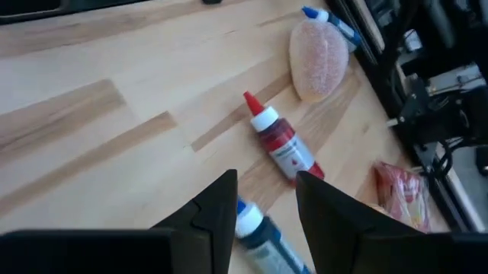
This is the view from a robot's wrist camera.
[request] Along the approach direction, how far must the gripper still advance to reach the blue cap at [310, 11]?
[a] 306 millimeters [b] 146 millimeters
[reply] [a]
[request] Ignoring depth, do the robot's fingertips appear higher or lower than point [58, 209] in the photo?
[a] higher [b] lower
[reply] [a]
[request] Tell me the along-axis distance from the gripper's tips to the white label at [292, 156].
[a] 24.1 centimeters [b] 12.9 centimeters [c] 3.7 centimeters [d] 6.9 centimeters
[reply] [b]
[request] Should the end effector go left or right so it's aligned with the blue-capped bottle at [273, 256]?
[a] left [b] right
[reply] [b]
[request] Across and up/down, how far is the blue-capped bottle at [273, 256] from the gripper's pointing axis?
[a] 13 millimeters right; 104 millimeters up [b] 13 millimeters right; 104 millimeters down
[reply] [b]
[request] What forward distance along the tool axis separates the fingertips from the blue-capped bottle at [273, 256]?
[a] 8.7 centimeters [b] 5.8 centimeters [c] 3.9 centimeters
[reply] [b]
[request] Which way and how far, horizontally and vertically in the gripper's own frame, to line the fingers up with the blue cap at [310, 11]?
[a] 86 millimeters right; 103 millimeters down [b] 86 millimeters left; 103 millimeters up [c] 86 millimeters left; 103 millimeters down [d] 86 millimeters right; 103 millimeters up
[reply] [d]
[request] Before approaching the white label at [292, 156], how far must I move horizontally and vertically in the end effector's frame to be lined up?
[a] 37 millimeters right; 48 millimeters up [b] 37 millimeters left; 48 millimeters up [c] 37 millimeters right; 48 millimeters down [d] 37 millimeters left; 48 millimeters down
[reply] [c]
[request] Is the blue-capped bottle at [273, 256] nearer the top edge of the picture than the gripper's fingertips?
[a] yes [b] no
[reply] [b]
